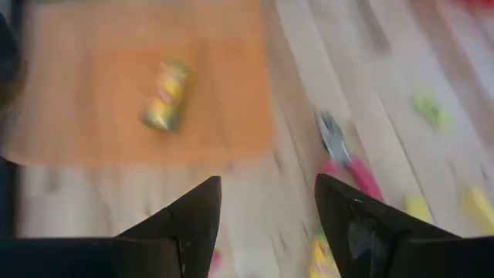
Q1. Turn this photo upside down. Is the gripper then to the left or right of the yellow eraser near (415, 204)?
A1. right

Q2. If someone looks at this photo as it is, which side, right or left, should they search for the yellow eraser?
A2. right

